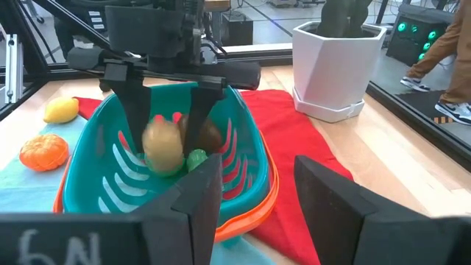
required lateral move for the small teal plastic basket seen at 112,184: left
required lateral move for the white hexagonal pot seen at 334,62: right
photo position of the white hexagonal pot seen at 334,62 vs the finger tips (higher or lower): higher
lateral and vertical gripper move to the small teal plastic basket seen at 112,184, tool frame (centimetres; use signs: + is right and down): (-14.3, 8.9)
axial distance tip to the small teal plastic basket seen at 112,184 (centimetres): 12.5
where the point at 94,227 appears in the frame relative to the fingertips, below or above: below
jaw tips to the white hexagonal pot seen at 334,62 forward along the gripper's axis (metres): 0.273
